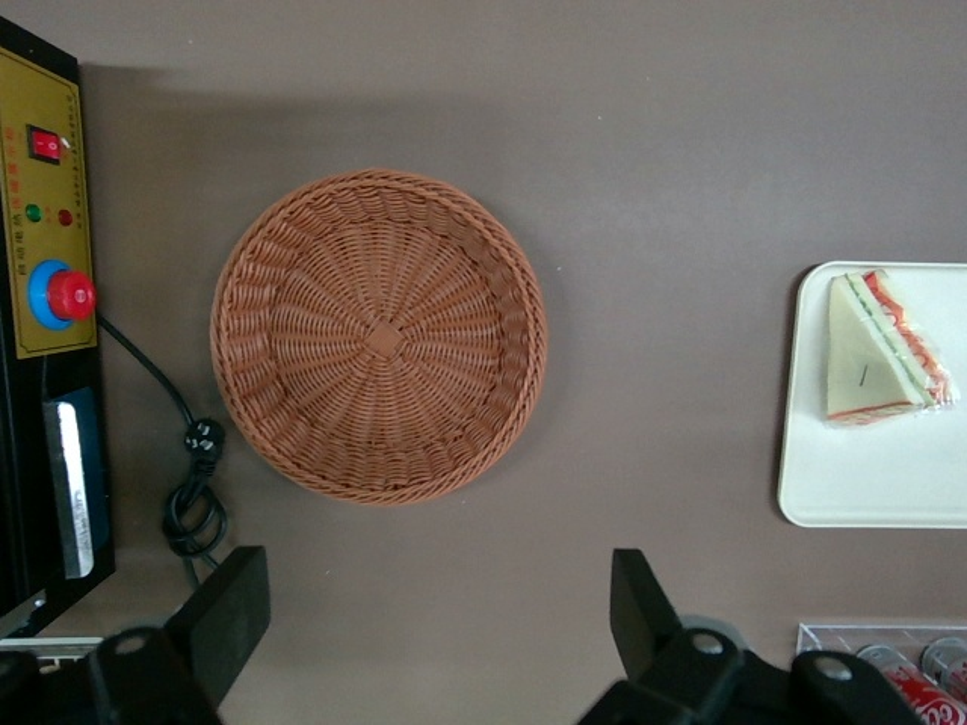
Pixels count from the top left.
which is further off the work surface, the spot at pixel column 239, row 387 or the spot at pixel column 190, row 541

The spot at pixel column 239, row 387.

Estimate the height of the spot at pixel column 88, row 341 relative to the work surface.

2.8 cm.

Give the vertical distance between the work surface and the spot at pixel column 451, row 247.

1.6 cm.

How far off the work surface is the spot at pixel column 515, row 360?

3.4 cm.

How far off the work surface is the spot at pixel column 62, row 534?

9.9 cm.

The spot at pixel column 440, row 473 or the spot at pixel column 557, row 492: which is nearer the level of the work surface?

The spot at pixel column 557, row 492.

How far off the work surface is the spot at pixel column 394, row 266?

1.5 cm.

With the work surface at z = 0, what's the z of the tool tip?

40.8 cm.

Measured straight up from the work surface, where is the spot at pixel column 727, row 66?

0.0 cm.

